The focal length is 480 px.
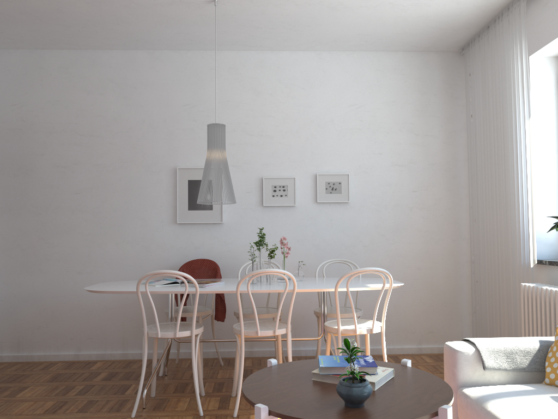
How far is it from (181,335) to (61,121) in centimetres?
263

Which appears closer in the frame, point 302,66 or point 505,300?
point 505,300

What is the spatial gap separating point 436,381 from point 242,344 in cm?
181

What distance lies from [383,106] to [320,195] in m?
1.07

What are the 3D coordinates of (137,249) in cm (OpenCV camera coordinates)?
(-133, 29, 453)

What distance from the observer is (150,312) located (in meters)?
4.51

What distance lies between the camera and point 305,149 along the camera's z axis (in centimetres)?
463

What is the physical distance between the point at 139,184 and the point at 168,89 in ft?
3.08

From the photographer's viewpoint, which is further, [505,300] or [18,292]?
[18,292]

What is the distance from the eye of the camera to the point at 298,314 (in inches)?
180

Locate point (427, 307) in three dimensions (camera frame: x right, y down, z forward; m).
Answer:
(1.42, 0.85, 4.62)

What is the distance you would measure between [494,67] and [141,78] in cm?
314

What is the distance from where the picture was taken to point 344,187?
459 cm

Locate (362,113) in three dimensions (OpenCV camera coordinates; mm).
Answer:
(808, -1005, 4665)

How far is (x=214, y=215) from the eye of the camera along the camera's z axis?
14.8 feet

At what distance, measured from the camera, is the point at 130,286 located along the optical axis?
11.5 ft

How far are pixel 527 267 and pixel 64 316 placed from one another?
3.96 metres

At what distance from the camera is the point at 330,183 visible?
4.58 metres

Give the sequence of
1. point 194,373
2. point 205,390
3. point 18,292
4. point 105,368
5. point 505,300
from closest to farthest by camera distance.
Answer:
point 194,373 < point 205,390 < point 505,300 < point 105,368 < point 18,292

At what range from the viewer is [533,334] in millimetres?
3226

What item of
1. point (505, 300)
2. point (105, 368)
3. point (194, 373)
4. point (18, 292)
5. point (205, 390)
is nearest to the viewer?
point (194, 373)

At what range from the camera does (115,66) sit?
4.59 m

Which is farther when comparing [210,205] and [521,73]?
[210,205]
